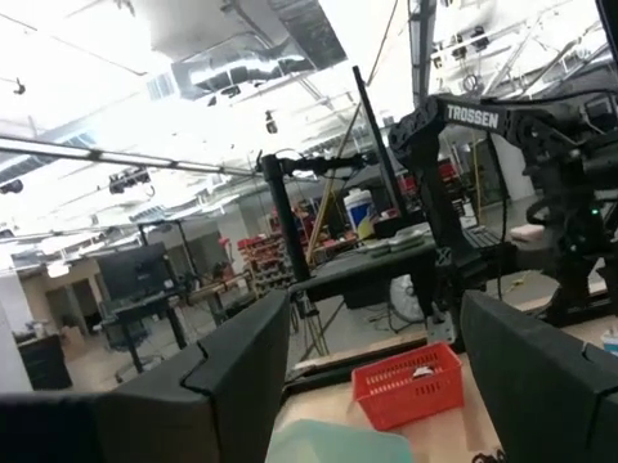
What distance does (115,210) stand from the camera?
187.92 inches

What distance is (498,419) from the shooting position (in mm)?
83

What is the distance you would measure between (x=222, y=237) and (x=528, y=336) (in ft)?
15.588

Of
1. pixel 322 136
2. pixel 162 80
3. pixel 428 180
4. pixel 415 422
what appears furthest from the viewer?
pixel 322 136

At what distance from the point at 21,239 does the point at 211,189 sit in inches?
79.43

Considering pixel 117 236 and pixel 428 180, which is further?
pixel 117 236

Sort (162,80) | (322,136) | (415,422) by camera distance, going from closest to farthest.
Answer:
1. (415,422)
2. (162,80)
3. (322,136)

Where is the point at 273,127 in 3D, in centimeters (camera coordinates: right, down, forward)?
(-38.1, -113.7, 463.3)

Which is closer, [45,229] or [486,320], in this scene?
[486,320]

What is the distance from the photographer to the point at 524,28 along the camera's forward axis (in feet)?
13.271

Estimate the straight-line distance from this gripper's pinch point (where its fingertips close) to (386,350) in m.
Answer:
0.756

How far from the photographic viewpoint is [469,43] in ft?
13.848

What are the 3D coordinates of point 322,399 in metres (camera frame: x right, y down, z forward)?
(0.024, 0.294, 0.724)

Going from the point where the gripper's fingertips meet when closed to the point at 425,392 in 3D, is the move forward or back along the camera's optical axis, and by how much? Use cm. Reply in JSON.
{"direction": "forward", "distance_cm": 43.4}

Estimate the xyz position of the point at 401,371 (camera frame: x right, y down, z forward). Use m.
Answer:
(0.148, 0.225, 0.657)

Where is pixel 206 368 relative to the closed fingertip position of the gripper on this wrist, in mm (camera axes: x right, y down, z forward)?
(-34, 1, -43)

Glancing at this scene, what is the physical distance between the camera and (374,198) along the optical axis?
1.511 metres

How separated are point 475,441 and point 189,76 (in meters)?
3.703

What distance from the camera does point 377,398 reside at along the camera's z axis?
1.792 feet

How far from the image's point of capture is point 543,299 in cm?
73.5

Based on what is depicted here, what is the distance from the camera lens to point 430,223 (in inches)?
28.19

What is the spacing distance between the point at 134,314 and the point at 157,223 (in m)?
1.358

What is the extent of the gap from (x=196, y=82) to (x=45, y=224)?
8.059 ft

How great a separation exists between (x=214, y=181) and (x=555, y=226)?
4.594 m

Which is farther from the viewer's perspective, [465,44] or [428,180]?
[465,44]

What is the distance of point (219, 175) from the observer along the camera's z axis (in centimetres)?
484.4

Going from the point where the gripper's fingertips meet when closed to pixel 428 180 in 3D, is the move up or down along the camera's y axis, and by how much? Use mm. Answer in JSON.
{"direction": "up", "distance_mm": 107}
